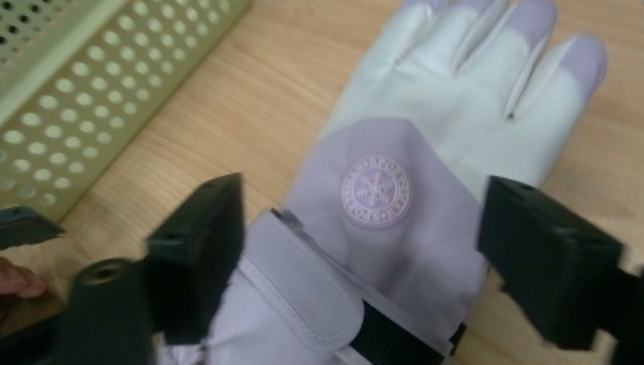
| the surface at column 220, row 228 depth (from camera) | 81 mm. |
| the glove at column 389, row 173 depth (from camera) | 137 mm. |
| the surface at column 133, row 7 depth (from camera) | 244 mm. |
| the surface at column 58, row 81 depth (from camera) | 230 mm. |
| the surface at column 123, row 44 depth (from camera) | 252 mm. |
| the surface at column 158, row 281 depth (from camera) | 68 mm. |
